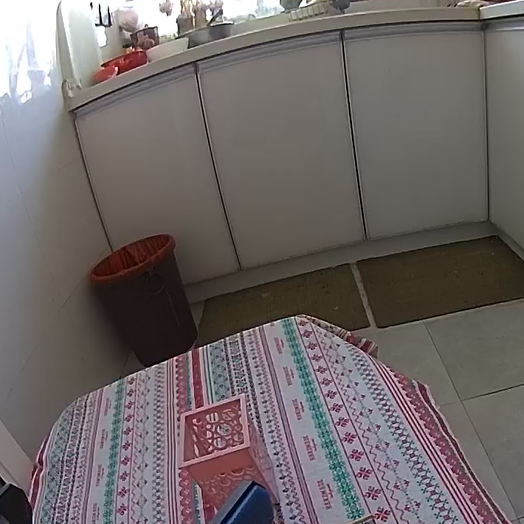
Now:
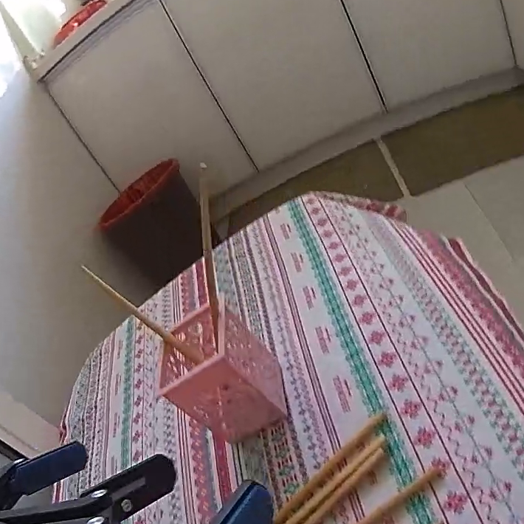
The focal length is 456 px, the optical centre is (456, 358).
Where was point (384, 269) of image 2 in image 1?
[364, 399]
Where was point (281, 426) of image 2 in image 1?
[270, 511]
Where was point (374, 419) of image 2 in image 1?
[352, 520]
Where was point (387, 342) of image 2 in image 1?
[365, 460]
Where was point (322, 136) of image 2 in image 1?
[305, 250]
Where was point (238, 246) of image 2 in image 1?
[234, 348]
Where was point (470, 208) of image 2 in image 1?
[428, 348]
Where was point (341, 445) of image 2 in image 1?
out of view
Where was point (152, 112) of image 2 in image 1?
[161, 183]
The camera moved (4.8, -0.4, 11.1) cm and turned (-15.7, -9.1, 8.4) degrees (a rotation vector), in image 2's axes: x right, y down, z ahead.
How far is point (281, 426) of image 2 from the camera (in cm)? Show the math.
Match in image 1: (270, 511)
Lens distortion: too large to triangulate
Depth ≈ 37.7 cm
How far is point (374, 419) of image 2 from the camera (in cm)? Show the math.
Match in image 1: (352, 520)
Lens distortion: too large to triangulate
Depth ≈ 34.9 cm
